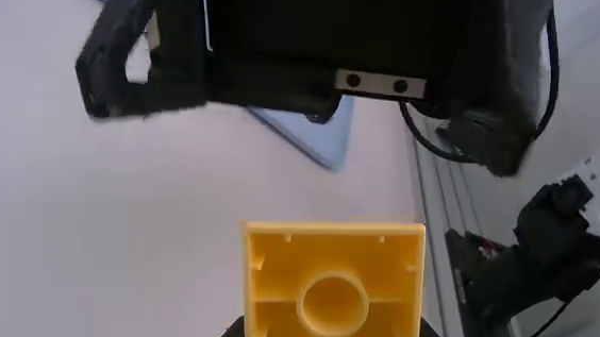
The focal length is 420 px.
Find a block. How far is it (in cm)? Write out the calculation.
Pixel: (332, 290)
Edges: (246, 331), (418, 331)
Size in the image = 418 − 246 = 172 px
Real size ≈ 3.3 cm
Depth = focal length × real size ÷ size in the image = 420 × 3.3 ÷ 172 = 8.1 cm
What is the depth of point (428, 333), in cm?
8.2
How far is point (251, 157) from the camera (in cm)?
44.4
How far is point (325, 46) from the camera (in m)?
0.163
